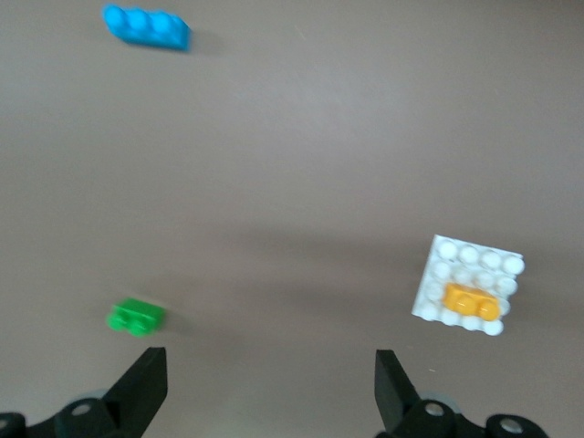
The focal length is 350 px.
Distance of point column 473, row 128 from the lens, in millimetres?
489
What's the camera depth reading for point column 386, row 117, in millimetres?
496
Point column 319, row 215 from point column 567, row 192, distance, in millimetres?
351
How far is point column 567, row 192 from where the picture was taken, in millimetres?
496
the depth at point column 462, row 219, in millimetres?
514
